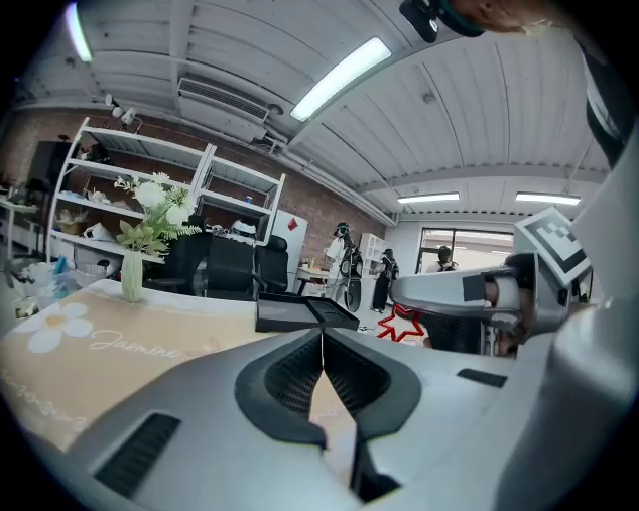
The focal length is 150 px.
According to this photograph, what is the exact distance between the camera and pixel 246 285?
4.828 ft

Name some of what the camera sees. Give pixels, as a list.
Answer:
- red star (402, 326)

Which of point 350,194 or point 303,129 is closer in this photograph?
point 303,129

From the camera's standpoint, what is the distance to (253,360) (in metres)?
0.079

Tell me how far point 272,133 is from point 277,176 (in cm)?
72.5

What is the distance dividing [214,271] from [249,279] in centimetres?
36.3

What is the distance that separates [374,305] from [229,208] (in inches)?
146.97

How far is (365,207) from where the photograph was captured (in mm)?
3607

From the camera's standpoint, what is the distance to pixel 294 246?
2132mm

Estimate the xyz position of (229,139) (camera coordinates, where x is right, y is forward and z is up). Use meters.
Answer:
(-1.378, 1.797, 1.772)

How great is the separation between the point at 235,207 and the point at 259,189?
1.929 feet

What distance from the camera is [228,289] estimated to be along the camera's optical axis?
4.436ft

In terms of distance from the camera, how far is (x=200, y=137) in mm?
1603

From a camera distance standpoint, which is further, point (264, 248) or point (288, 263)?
point (288, 263)

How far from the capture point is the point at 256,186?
82.63 inches

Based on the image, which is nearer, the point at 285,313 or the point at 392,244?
the point at 285,313

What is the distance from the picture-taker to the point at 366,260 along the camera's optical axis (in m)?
3.701

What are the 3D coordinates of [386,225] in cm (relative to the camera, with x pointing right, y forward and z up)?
(208.9, 448.3, 94.7)
